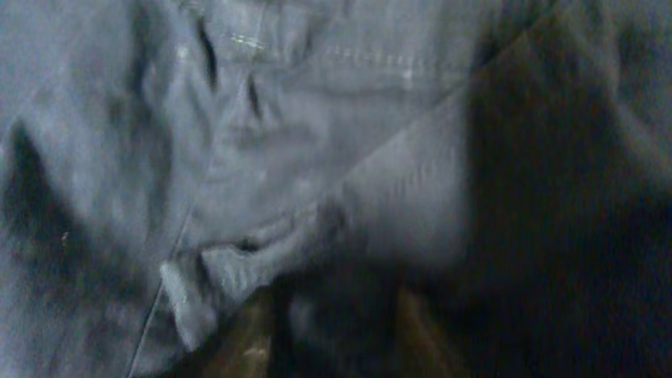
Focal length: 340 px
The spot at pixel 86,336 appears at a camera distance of 101 mm.
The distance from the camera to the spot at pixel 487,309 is 85 mm.
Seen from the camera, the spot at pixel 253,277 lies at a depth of 94 mm.
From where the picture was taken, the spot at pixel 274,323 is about 95 mm away.
